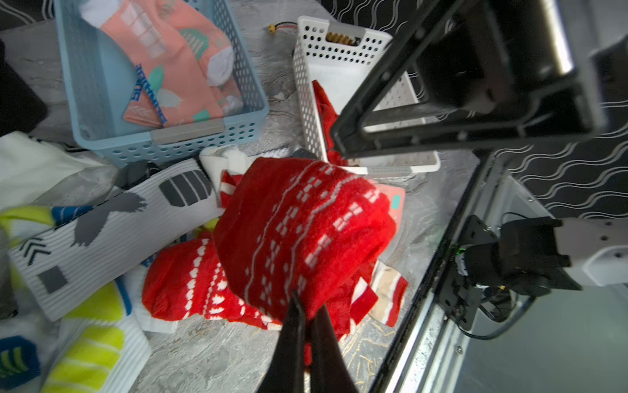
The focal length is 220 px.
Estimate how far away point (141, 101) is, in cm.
32.4
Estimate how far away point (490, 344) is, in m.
0.360
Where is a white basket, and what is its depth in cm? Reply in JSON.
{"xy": [337, 64], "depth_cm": 48.8}
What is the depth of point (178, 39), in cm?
30.5
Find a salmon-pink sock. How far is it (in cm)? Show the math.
Location: (149, 40)
Edge pixels: (136, 72), (182, 37)
Apparent size = √((182 − 136)² + (72 − 37)²) = 58 px
Physical size ≈ 8.0 cm
Depth = focal length × physical size ÷ apparent size = 220 × 8.0 ÷ 58 = 30.3 cm
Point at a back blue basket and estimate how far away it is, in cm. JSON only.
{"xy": [99, 74], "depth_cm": 31.4}
